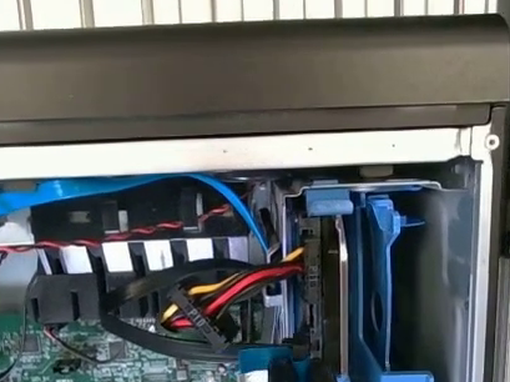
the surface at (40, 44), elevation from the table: 17.5 centimetres
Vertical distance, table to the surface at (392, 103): 17.9 centimetres
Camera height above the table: 34.3 centimetres
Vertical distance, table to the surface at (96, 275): 10.0 centimetres
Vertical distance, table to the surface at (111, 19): 0.0 centimetres
